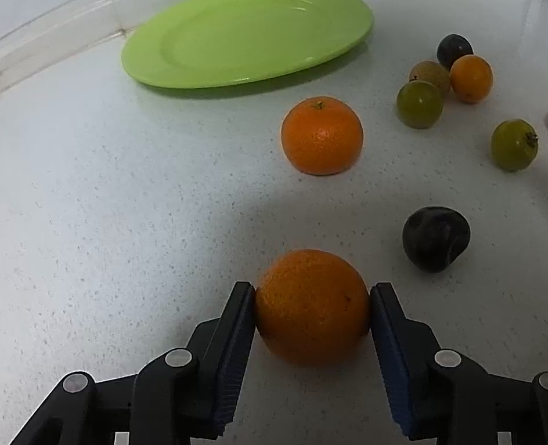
what depth is the spot at pixel 415,69 at
Give it in centimetres. No need to be exact. Write numbers in words.
Answer: Twenty centimetres
Could you figure out which of the green plate at 247,34 and the dark plum at 434,240 is farther away?
Answer: The green plate
Give me the range from the camera to the large orange at 311,301. Give it in centimetres. No need to be exact. Write numbers in words.
Answer: Ten centimetres
the spot at pixel 224,299 further than 7 centimetres from cam
Yes or no?
Answer: Yes
Tell me how far into the scene the spot at pixel 501,339 sits, measured from the camera. Give it in centimetres. No need to be exact. Write numbers in words.
Answer: Twelve centimetres
distance from camera to the spot at pixel 202,333, in centimetres? No need to be exact. Write numbers in words.
Answer: Nine centimetres
Which is the closer of the two, the spot at pixel 389,56 or the spot at pixel 518,306?
Answer: The spot at pixel 518,306
